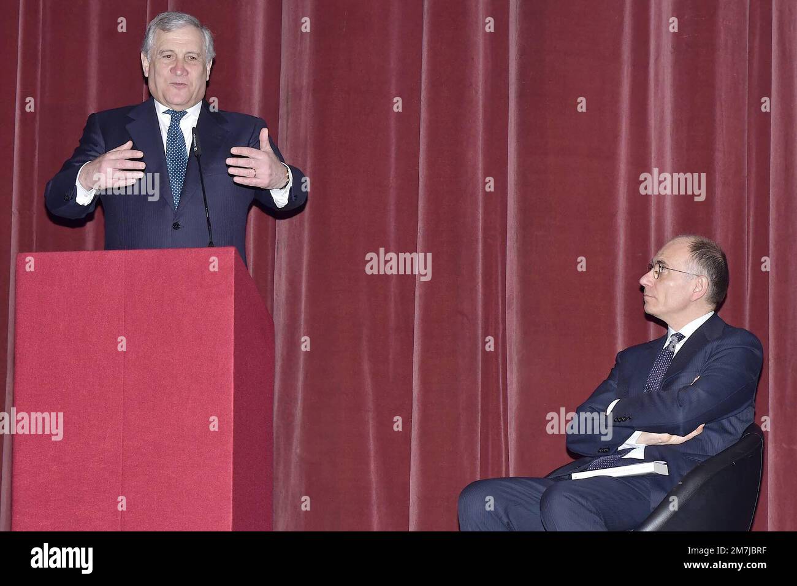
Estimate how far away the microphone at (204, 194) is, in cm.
244.5
